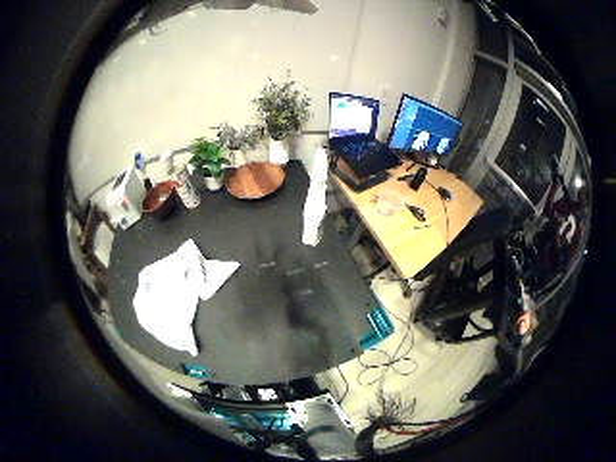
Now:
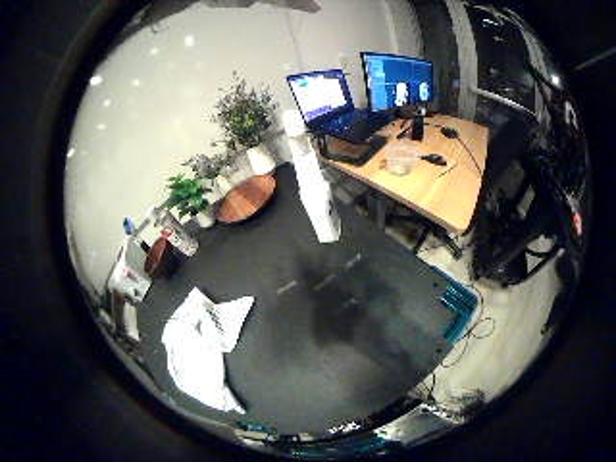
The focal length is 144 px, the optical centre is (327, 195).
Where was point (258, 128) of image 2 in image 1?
[289, 127]
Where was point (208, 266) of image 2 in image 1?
[204, 225]
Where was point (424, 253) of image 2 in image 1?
[378, 280]
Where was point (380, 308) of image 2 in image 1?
[324, 304]
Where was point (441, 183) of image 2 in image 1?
[411, 235]
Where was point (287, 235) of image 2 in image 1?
[279, 226]
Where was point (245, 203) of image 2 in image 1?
[253, 184]
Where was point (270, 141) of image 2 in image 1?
[293, 139]
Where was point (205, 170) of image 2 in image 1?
[228, 140]
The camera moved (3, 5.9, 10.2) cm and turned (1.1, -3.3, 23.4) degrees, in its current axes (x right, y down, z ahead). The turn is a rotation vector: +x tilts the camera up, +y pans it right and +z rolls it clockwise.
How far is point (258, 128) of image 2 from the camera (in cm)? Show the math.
Match in image 1: (289, 127)
Lens distortion: too large to triangulate
Estimated depth ≈ 49.5 cm
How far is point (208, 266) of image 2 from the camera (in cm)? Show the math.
Match in image 1: (204, 225)
Lens distortion: too large to triangulate
Estimated depth ≈ 33.4 cm
